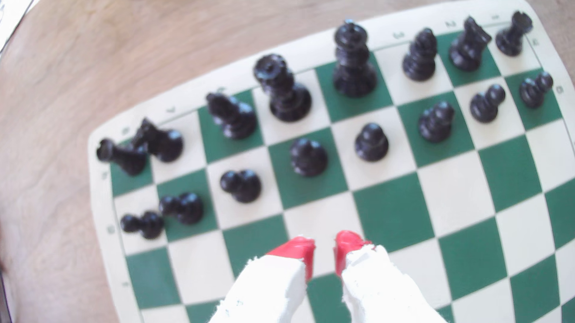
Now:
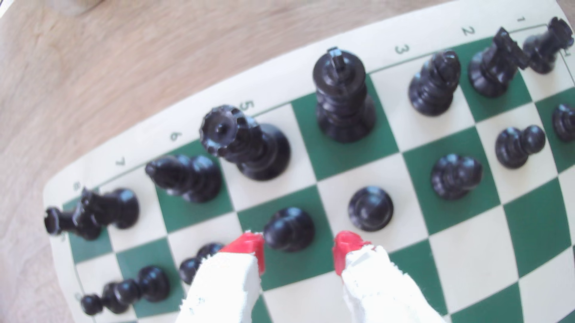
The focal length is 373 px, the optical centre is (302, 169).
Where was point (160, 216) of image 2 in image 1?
[202, 150]
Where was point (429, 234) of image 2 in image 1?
[417, 167]
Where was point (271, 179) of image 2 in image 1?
[296, 121]
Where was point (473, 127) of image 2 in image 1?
[452, 91]
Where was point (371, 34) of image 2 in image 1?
[376, 24]
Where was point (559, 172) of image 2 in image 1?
[526, 130]
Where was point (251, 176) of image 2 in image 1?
[280, 118]
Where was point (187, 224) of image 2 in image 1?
[224, 156]
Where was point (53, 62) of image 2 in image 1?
[108, 34]
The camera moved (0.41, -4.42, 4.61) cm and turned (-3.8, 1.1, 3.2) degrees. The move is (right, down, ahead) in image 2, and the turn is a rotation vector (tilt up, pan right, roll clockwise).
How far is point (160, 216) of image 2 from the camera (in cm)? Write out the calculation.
Same point in image 1: (202, 150)
Lens distortion: too large to triangulate
Depth ~ 16.7 cm
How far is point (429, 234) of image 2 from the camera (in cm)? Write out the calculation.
Same point in image 1: (417, 167)
Lens distortion: too large to triangulate
Depth ~ 14.6 cm
